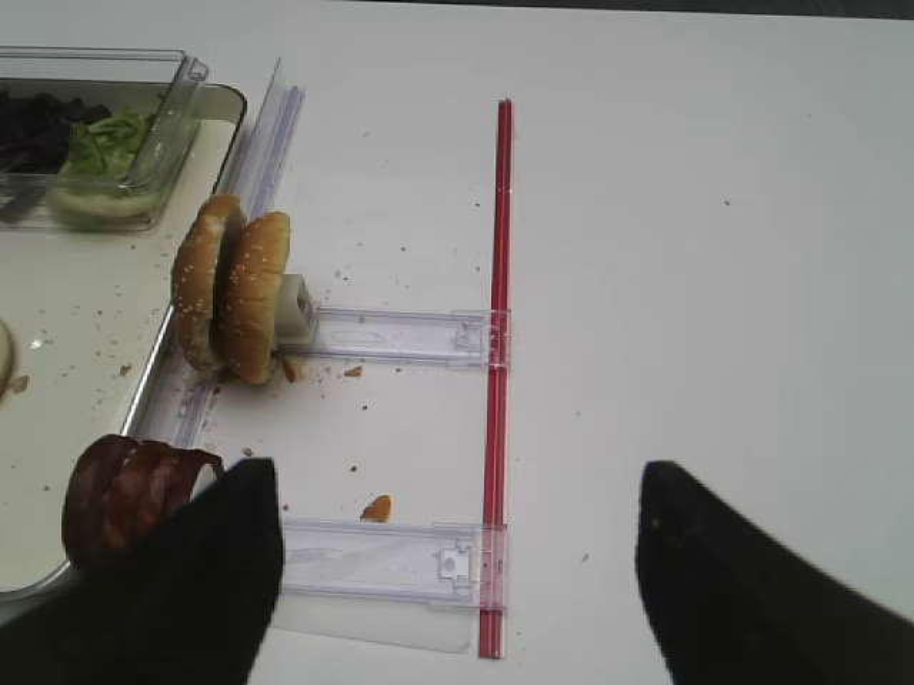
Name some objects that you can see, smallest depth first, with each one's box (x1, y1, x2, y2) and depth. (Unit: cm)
dark red sausage slice: [61, 435, 137, 568], 28.1 cm
dark red sausage slice: [131, 442, 180, 539], 28.7 cm
dark red sausage slice: [101, 442, 161, 549], 28.8 cm
dark red sausage slice: [166, 450, 224, 517], 29.5 cm
red strip: [478, 100, 513, 659], 31.4 cm
sesame burger bun: [171, 194, 246, 375], 32.9 cm
clear plastic dispenser rail: [281, 519, 506, 609], 33.3 cm
sesame burger bun: [220, 211, 290, 384], 34.0 cm
clear plastic dispenser rail: [278, 307, 510, 368], 41.2 cm
metal tray: [0, 86, 247, 601], 41.8 cm
clear plastic container: [0, 47, 209, 231], 46.4 cm
green lettuce: [61, 110, 153, 178], 47.9 cm
clear plastic dispenser rail: [173, 60, 304, 448], 49.4 cm

